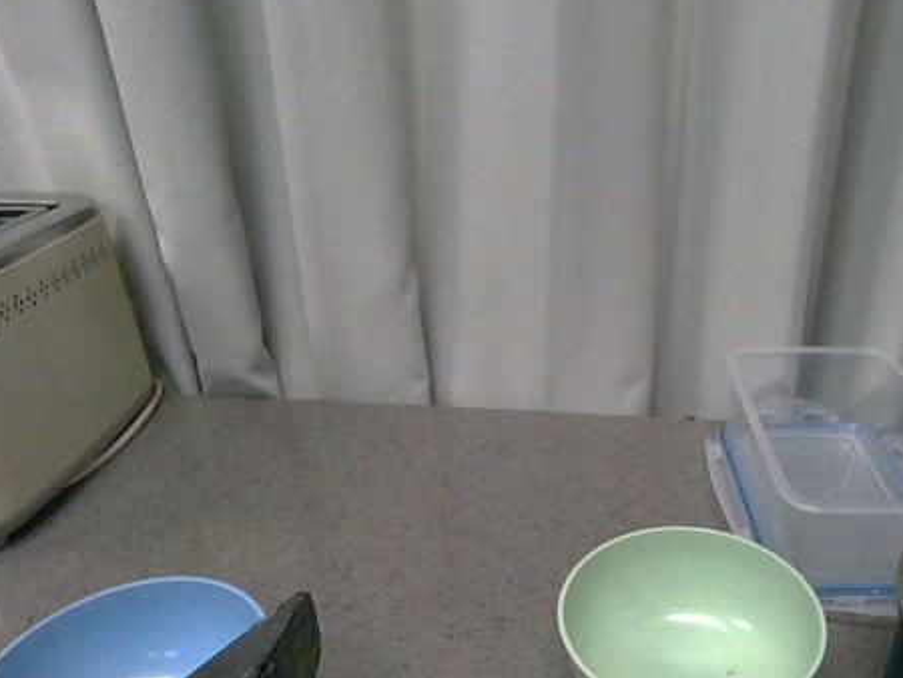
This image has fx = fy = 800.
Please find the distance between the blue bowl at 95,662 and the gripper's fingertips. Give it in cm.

My estimate: 41 centimetres.

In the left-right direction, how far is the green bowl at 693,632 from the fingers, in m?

It comes to 0.06 metres right.

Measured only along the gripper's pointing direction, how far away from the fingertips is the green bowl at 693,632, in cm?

26 centimetres forward.

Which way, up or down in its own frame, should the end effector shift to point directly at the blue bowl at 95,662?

You'd move down.

